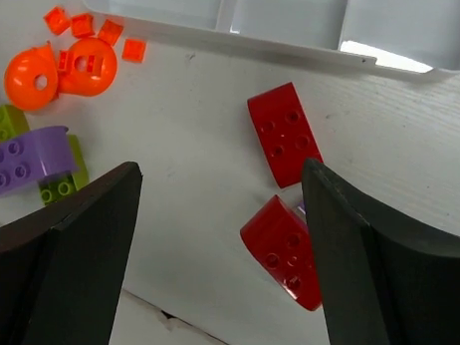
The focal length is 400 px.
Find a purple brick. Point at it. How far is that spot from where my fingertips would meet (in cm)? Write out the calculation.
Where the fingertips would meet: at (220, 168), depth: about 14.9 cm
Purple brick: at (38, 155), depth: about 25.2 cm
Forward = object depth - fingertip depth = 25.2 - 14.9 = 10.3 cm
Right of the fingertips: about -12.1 cm
Down from the fingertips: about 0.5 cm
Distance = sqrt(forward^2 + right^2 + down^2) = sqrt(10.3^2 + (-12.1)^2 + 0.5^2) = 15.9 cm
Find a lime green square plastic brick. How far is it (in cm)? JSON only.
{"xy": [9, 122], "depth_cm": 30.0}
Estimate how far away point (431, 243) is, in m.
0.070
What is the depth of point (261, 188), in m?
0.278
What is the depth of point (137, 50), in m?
0.300
